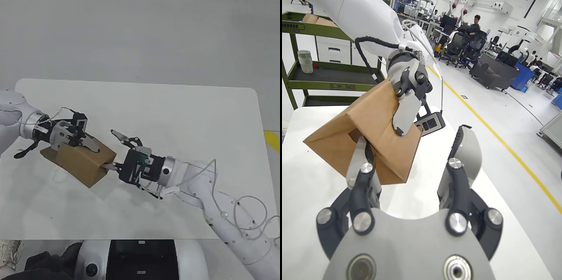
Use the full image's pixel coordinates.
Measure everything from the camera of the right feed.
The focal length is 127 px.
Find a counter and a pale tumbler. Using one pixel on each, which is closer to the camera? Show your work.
Counter: at (302, 185), depth ~ 28.4 cm
Pale tumbler: at (304, 61), depth ~ 72.9 cm
Depths: 28.4 < 72.9
Closer: counter
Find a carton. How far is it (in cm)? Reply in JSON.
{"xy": [370, 132], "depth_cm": 10.7}
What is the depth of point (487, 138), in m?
1.705
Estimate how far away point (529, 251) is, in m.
0.294
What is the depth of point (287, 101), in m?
1.143
